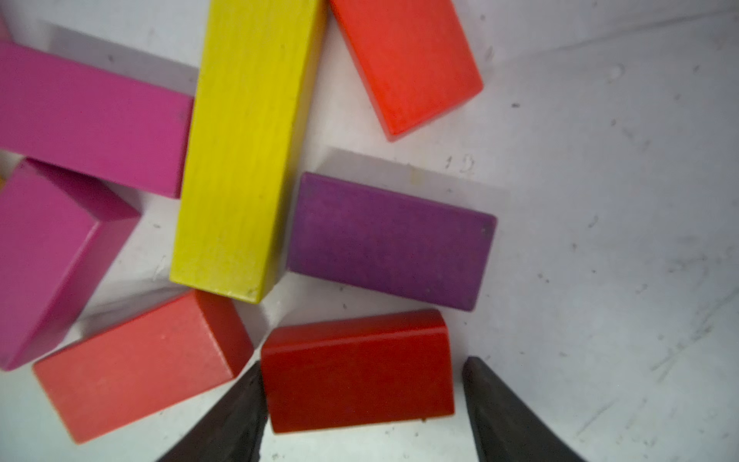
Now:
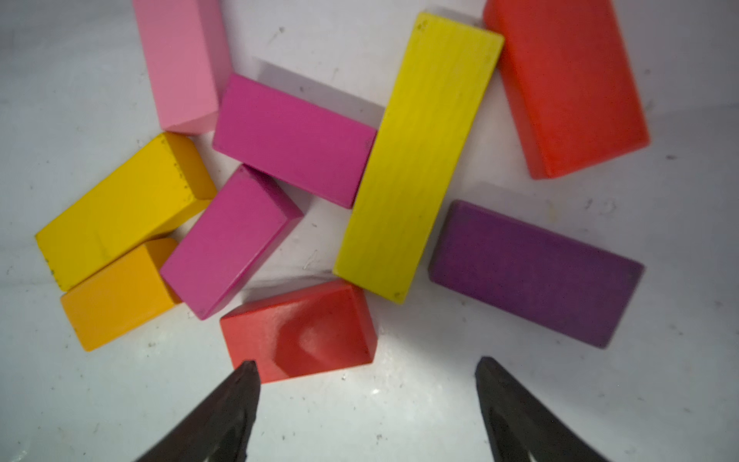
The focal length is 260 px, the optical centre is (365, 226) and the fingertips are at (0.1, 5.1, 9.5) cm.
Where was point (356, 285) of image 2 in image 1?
[203, 290]
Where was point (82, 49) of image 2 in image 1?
out of view
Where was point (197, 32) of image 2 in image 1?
out of view
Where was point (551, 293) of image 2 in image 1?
[410, 262]
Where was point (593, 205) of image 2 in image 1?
[453, 163]
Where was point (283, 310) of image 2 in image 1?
[114, 338]
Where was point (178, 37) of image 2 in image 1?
out of view
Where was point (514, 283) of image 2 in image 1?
[374, 258]
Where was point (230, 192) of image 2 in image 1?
[13, 198]
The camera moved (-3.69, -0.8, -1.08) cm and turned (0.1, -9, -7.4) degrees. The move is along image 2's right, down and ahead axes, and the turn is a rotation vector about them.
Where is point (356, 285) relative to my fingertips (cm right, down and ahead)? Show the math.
In image 1: (203, 290)
Lens distortion: small
With the camera's turn undone = (203, 290) rotated by (-0.1, 9, 7.4) degrees = (249, 268)
Shift in x = 249 − 356 = -107 px
Pixels from centre = 249 − 365 = -116 px
Depth = (focal length × move right − pixels from centre × move ahead) ÷ shift = (260 × (-3.69) − (-116) × (-1.08)) ÷ (-107) = (-959.4 − 125.28) ÷ (-107) = -1084.68 ÷ (-107) = 10.1 cm
Right of the camera ≈ -0.3 cm
Down from the camera ≈ 2.1 cm
From the fingertips = (right, down, depth) − fingertips = (-0.3, 2.1, 10.1) − (0.1, 5.1, 9.5) = (-0.4, -3.0, 0.6) cm
If I closed now, would that point be between the fingertips? no
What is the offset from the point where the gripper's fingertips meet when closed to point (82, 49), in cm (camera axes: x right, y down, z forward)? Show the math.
In image 1: out of view, so can't triangulate
Depth by eye ≈ 12.8 cm
Right of the camera ≈ -14.0 cm
Down from the camera ≈ -8.2 cm
From the fingertips = (right, down, depth) − fingertips = (-14.0, -8.2, 12.8) − (0.1, 5.1, 9.5) = (-14.1, -13.3, 3.3) cm
If I closed now, would that point be between the fingertips? no
